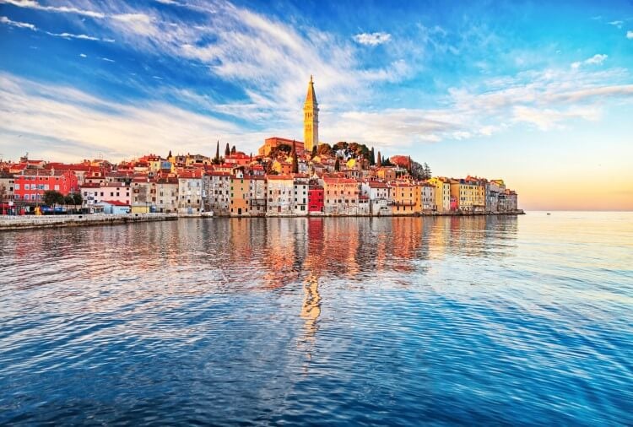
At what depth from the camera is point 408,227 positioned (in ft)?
197

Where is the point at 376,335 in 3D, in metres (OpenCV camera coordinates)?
(1.44, 2.95, 10.30)

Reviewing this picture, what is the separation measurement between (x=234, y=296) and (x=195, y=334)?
13.8 ft

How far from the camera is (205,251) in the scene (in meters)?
28.8

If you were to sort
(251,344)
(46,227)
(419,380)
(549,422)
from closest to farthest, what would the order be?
1. (549,422)
2. (419,380)
3. (251,344)
4. (46,227)

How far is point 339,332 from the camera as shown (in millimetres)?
10484

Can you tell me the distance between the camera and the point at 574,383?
7.74m

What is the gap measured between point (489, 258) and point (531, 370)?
18.6m

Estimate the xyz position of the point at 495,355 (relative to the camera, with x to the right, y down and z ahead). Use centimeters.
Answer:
(380, 302, 906)

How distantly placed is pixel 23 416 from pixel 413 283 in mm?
13658

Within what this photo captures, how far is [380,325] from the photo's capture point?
36.6ft

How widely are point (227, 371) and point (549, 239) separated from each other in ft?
139

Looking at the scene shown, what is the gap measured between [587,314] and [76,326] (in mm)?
14218

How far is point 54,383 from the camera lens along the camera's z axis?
7.53 meters

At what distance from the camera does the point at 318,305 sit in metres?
13.4

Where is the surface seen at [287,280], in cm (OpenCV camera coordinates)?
(-122, 281, 1788)

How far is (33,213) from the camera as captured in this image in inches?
2549

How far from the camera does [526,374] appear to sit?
319 inches

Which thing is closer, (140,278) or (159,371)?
(159,371)

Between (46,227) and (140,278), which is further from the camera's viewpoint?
(46,227)

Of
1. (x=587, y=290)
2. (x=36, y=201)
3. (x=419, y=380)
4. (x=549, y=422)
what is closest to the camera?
(x=549, y=422)

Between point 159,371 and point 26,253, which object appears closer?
point 159,371

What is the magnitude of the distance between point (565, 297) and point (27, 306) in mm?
17573
